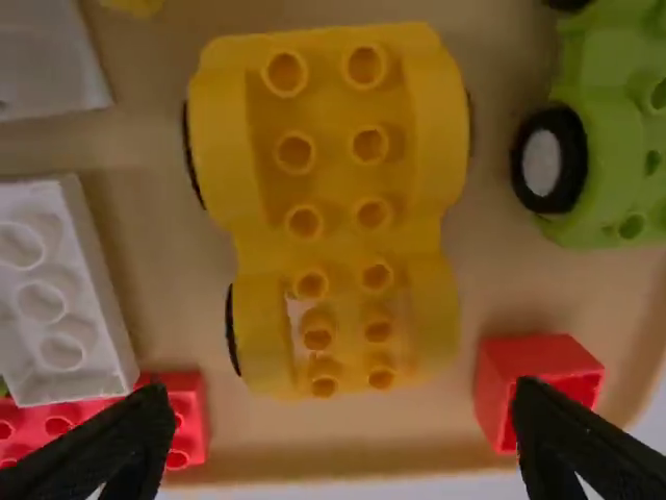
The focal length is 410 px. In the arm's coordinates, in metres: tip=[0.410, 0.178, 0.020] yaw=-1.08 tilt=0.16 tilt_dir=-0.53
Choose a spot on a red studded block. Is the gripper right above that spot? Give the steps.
Red studded block: pixel (190, 407)
Going straight down, the gripper lands at: (336, 364)
Offset right in the image ≈ -0.045 m
Offset up in the image ≈ -0.025 m
Image right, in the arm's axes = (cos(yaw), sin(yaw)) = (cos(-1.08), sin(-1.08)) = (0.471, -0.882)
Image up, in the arm's axes = (-sin(yaw), cos(yaw)) = (0.882, 0.471)
Move = offset right × image right + offset up × image up = -0.045 × (0.471, -0.882) + (-0.025) × (0.882, 0.471) = (-0.043, 0.028) m
Target = tip + move = (0.410, 0.178) + (-0.043, 0.028) = (0.367, 0.206) m
Length of the move = √((-0.043)² + 0.028²) = 0.051 m
Lined up (within 0.02 m)? 0.051 ≥ 0.02, so no
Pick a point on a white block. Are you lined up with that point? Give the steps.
White block: pixel (62, 292)
Going straight down, the gripper lands at: (336, 364)
Offset right in the image ≈ -0.069 m
Offset up in the image ≈ 0.021 m
Image right, in the arm's axes = (cos(yaw), sin(yaw)) = (cos(-1.08), sin(-1.08)) = (0.471, -0.882)
Image up, in the arm's axes = (-sin(yaw), cos(yaw)) = (0.882, 0.471)
Move = offset right × image right + offset up × image up = -0.069 × (0.471, -0.882) + 0.021 × (0.882, 0.471) = (-0.014, 0.071) m
Target = tip + move = (0.410, 0.178) + (-0.014, 0.071) = (0.396, 0.249) m
Length of the move = √((-0.014)² + 0.071²) = 0.072 m
Lined up (within 0.02 m)? 0.072 ≥ 0.02, so no
